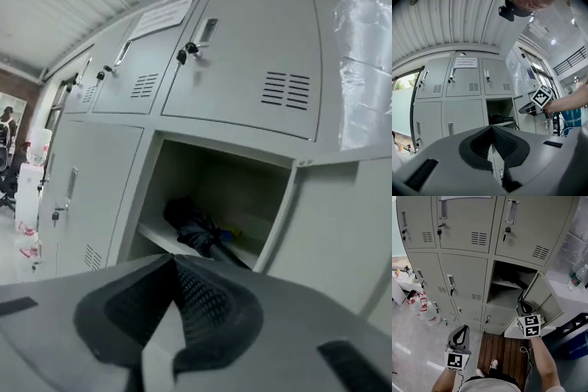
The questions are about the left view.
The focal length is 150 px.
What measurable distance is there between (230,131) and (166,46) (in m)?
0.286

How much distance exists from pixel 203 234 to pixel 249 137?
200mm

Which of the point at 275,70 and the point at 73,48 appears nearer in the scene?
the point at 275,70

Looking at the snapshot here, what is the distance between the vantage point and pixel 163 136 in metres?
0.278

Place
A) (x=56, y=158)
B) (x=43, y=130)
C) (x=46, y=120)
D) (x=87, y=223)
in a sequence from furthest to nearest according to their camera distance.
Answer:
(x=46, y=120) > (x=43, y=130) > (x=56, y=158) > (x=87, y=223)

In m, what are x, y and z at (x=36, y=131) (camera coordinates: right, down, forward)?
(-1.794, -0.675, 1.105)

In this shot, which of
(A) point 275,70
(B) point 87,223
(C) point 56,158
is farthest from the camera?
(C) point 56,158

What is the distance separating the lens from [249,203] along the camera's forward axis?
563mm

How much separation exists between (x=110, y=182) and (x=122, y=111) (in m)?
0.175

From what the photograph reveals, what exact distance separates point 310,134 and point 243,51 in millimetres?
184

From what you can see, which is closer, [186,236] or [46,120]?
[186,236]

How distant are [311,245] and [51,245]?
0.762 meters

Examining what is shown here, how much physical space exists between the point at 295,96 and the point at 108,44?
675 mm

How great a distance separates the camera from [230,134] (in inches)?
8.44

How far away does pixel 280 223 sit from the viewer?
7.38 inches

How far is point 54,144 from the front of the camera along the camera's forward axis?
1.584 feet

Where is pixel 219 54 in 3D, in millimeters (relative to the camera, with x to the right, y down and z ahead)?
(52, -255, 215)

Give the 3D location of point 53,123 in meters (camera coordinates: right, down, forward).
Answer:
(-2.909, -1.420, 2.162)

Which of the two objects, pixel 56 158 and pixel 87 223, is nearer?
pixel 87 223

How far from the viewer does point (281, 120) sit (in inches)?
7.35

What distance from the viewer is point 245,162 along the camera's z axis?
56.5 centimetres

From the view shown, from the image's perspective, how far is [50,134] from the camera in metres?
1.231

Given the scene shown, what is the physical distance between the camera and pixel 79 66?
1647mm
